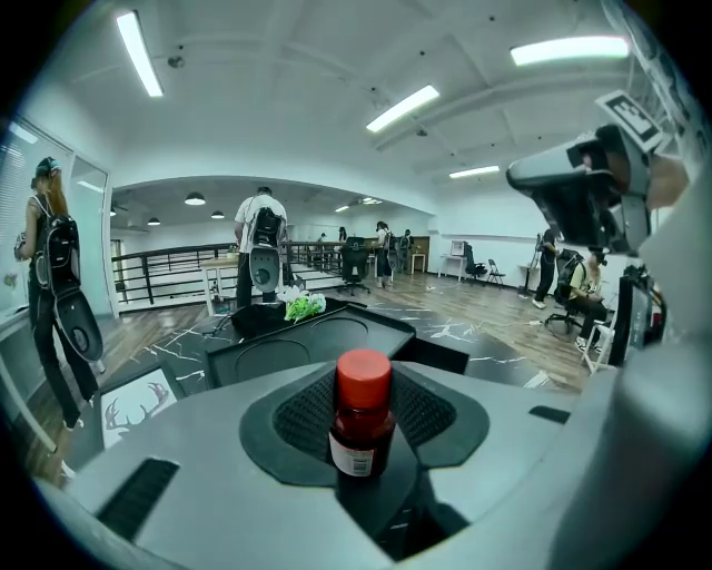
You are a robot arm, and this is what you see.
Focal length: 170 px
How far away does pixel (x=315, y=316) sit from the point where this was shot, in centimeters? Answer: 44.2 cm
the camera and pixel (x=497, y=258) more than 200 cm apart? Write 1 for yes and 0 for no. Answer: 1
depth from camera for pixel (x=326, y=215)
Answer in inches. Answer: 209.1 in
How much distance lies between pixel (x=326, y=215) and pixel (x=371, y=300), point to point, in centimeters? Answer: 373.3 cm
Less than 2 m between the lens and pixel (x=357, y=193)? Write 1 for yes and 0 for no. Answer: 0
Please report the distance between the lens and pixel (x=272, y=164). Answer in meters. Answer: 2.395 m
